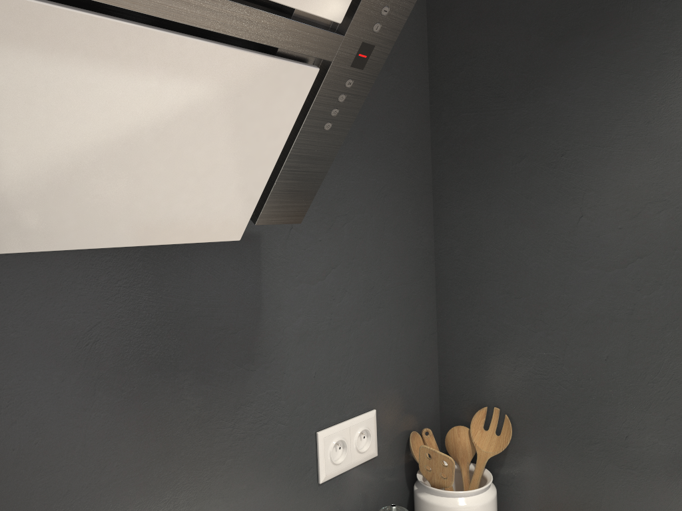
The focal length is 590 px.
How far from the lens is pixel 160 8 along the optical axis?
483 millimetres

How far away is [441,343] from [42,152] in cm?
87

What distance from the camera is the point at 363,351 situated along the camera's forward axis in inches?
40.7

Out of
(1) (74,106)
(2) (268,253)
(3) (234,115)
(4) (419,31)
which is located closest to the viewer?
(1) (74,106)

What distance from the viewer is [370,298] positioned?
1.05 meters

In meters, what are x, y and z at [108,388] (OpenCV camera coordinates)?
(-0.27, 0.16, 0.69)

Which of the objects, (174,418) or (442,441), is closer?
(174,418)

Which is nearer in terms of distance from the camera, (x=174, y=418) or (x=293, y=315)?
(x=174, y=418)

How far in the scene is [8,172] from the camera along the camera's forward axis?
1.64 feet

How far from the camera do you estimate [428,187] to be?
3.87ft

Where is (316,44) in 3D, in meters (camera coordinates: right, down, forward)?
(-0.03, -0.22, 0.61)

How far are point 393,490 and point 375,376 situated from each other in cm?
23

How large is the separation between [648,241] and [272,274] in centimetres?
59

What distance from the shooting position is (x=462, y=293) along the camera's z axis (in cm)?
116

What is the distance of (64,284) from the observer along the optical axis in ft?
2.15

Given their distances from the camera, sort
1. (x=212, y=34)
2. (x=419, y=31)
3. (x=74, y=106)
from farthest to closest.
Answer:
(x=419, y=31) > (x=212, y=34) > (x=74, y=106)

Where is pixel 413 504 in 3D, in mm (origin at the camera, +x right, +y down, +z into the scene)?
(140, 482, 1144)

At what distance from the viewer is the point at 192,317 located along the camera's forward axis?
2.55 feet

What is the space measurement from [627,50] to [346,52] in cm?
54

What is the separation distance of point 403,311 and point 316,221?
28 cm

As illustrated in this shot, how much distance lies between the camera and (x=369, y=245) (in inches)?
41.2

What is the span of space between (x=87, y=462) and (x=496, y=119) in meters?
0.86

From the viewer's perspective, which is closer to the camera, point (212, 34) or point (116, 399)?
point (212, 34)
